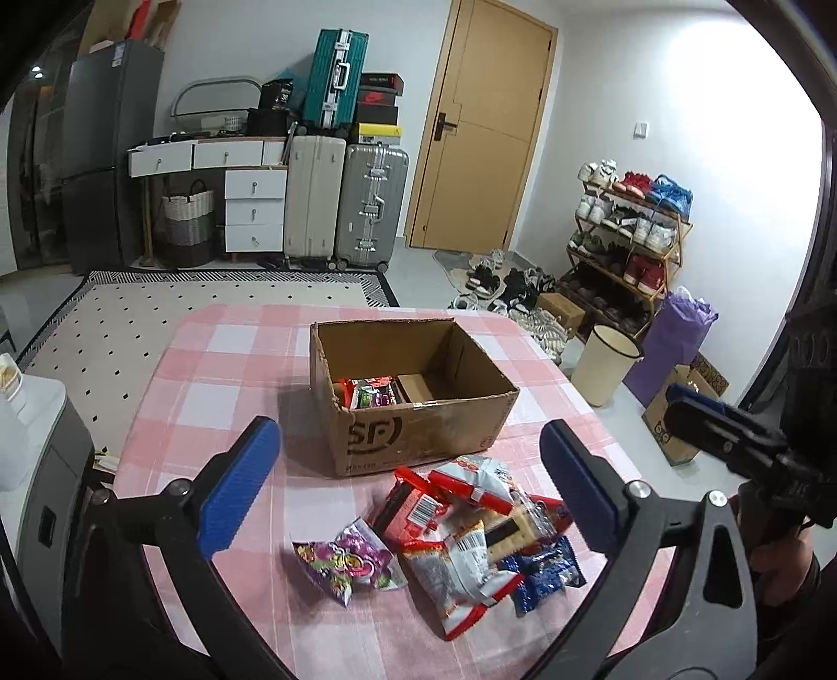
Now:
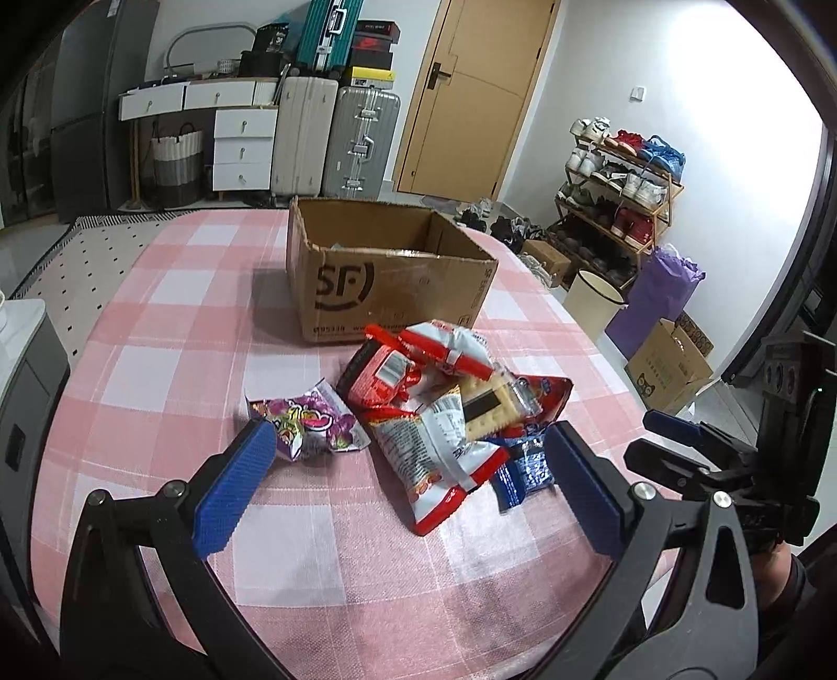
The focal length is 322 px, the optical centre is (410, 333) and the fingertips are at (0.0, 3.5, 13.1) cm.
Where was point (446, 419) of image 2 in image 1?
[471, 556]
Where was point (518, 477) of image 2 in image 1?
[533, 589]
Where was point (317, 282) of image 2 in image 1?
[348, 436]
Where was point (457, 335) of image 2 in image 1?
[481, 474]
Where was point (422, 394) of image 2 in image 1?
[449, 519]
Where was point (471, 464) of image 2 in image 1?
[492, 589]
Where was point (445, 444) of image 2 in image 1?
[470, 580]
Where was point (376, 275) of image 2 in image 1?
[404, 425]
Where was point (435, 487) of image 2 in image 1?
[461, 608]
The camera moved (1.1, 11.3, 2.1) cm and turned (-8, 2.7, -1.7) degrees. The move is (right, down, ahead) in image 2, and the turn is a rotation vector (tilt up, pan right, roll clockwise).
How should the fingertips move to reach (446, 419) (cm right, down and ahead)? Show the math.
Same point in image 1: (471, 556)
Lens distortion: too large to triangulate
Depth ≈ 27.3 cm
Right of the camera ≈ 3.1 cm
Down from the camera ≈ 7.5 cm
From the fingertips = (right, down, depth) - fingertips = (3.1, 7.5, 27.3) - (0.0, 3.5, 13.1) = (3.1, 4.0, 14.2) cm
Would closing now pinch that exact spot? no
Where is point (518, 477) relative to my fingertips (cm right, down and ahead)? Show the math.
Same point in image 1: (533, 589)
Lens distortion: too large to triangulate
Depth ≈ 27.7 cm
Right of the camera ≈ 10.5 cm
Down from the camera ≈ 14.0 cm
From the fingertips = (right, down, depth) - fingertips = (10.5, 14.0, 27.7) - (0.0, 3.5, 13.1) = (10.5, 10.5, 14.6) cm
Would closing now pinch that exact spot? no
